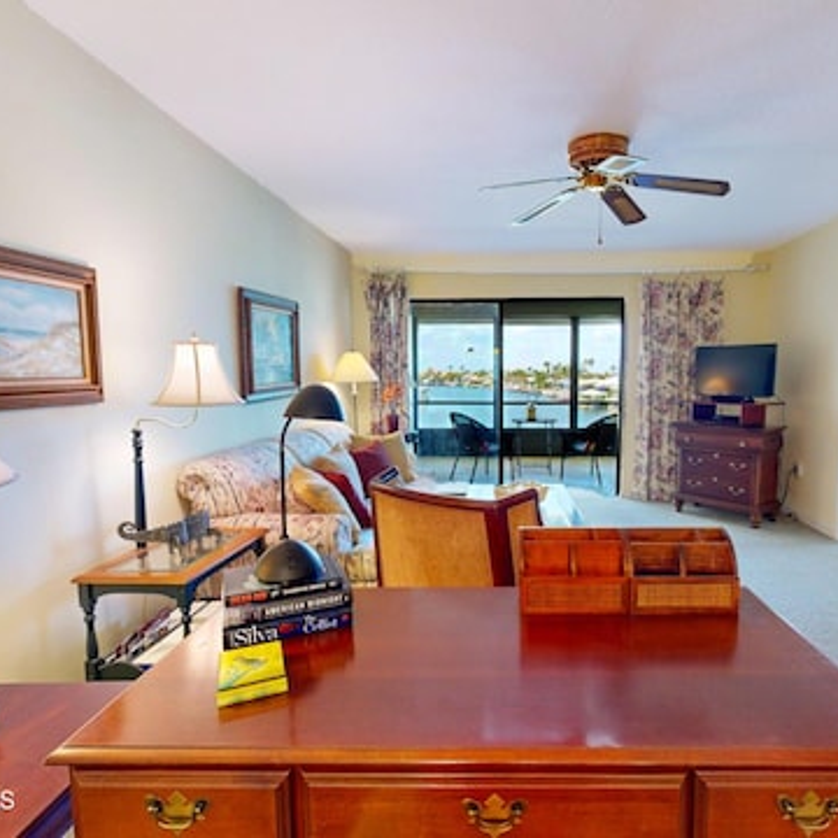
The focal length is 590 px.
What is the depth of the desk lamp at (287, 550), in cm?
108.9
